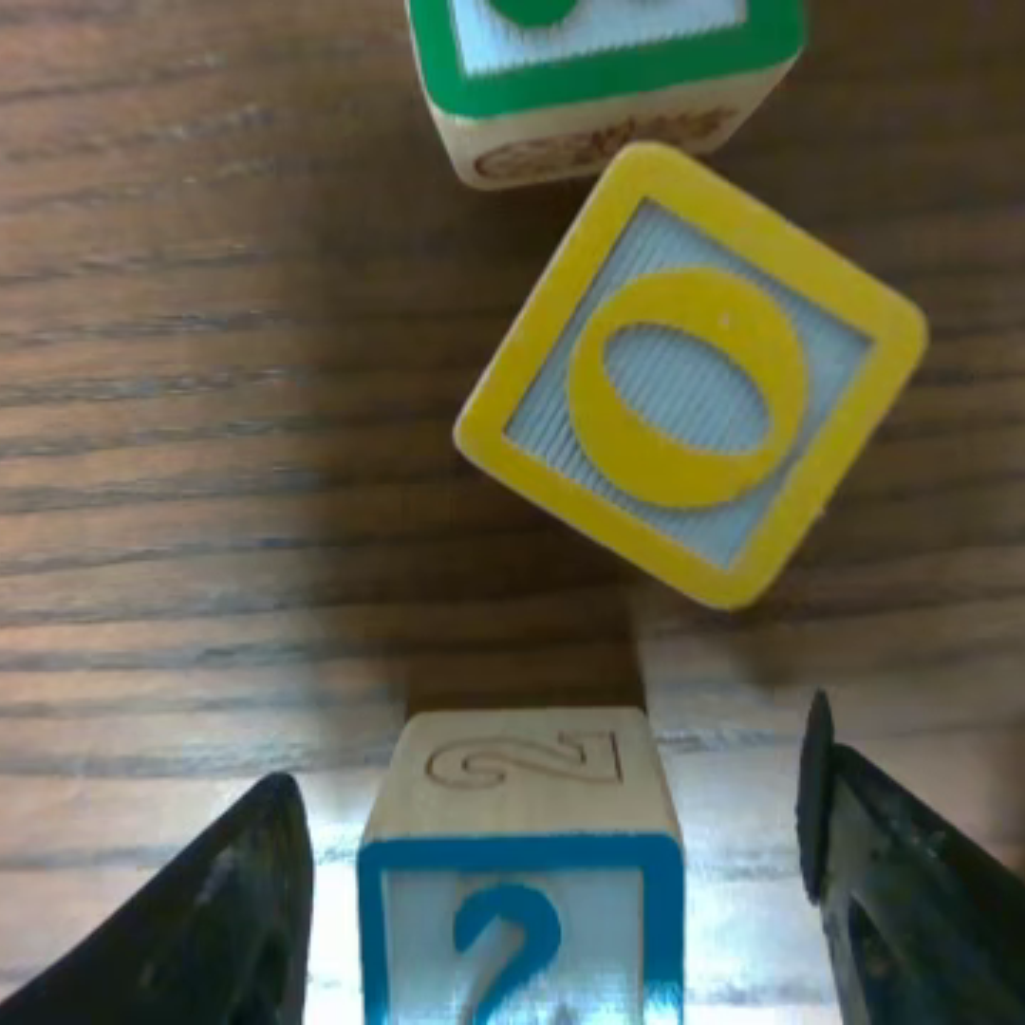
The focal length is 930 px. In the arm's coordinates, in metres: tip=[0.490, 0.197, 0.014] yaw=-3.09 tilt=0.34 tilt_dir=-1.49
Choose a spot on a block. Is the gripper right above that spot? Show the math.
Block: pixel (707, 357)
Where the gripper would land: (536, 847)
Error right in the picture ≈ 0.015 m
Error up in the picture ≈ 0.049 m
Picture right, in the arm's axes = (cos(yaw), sin(yaw)) = (cos(-3.09), sin(-3.09)) = (-0.999, -0.052)
Picture up, in the arm's axes = (-sin(yaw), cos(yaw)) = (0.052, -0.999)
Move = error right × picture right + error up × picture up = 0.015 × (-0.999, -0.052) + 0.049 × (0.052, -0.999) = (-0.012, -0.050) m
Target = tip + move = (0.490, 0.197) + (-0.012, -0.050) = (0.478, 0.147) m
Length of the move = √((-0.012)² + (-0.050)²) = 0.051 m
Lined up (within 0.02 m)? 0.051 ≥ 0.02, so no
